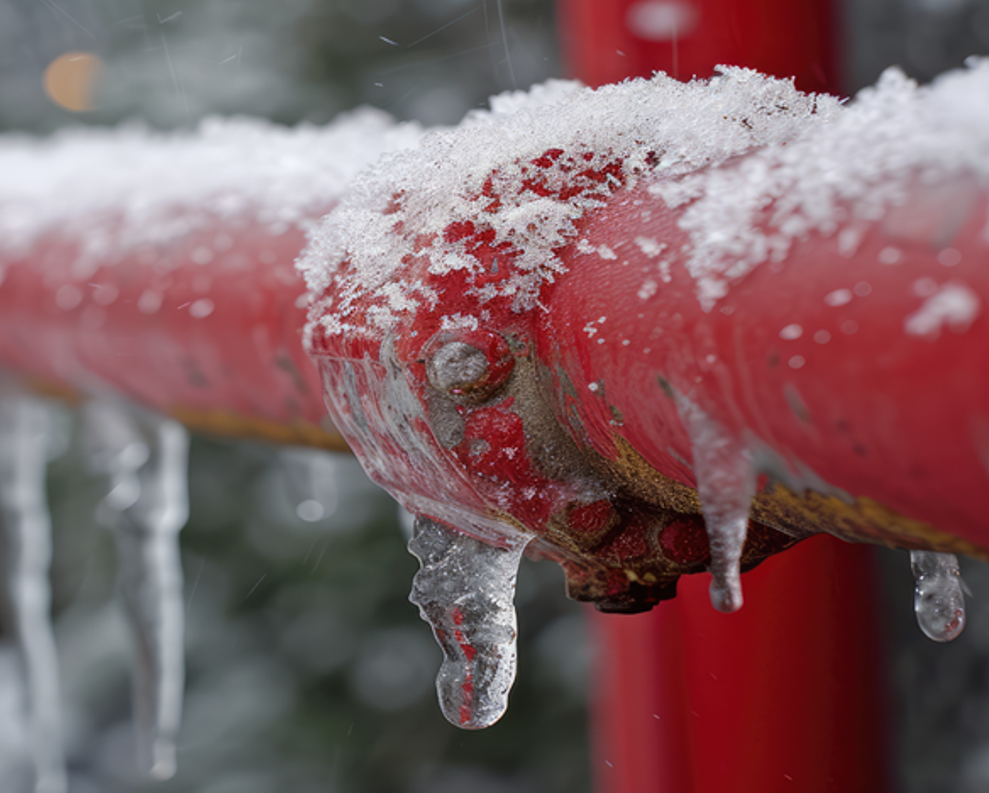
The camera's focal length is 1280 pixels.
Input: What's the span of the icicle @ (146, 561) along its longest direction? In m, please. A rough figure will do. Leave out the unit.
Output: 0.07
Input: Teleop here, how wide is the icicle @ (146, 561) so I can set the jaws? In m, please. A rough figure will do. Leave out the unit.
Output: 0.01
